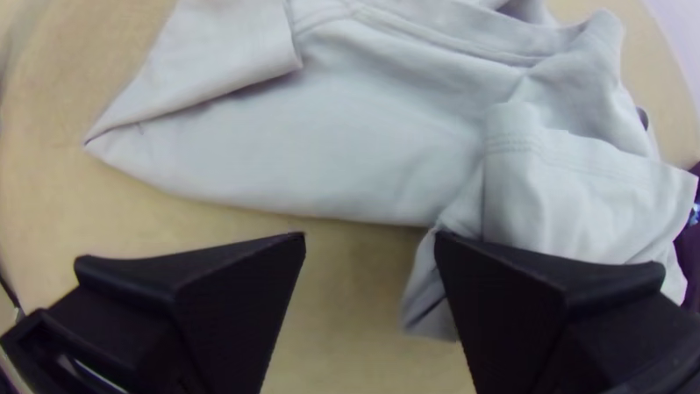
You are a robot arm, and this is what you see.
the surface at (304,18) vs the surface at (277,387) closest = The surface at (304,18)
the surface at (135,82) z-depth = 134 millimetres
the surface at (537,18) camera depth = 126 millimetres
